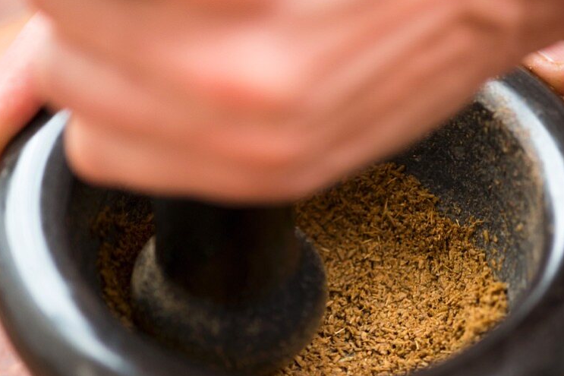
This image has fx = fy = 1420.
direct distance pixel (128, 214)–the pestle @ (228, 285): 0.042 metres
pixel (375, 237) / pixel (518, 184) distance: 0.046 metres
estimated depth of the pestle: 0.309 metres
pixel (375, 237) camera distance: 0.359 metres
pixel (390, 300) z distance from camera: 0.347 metres
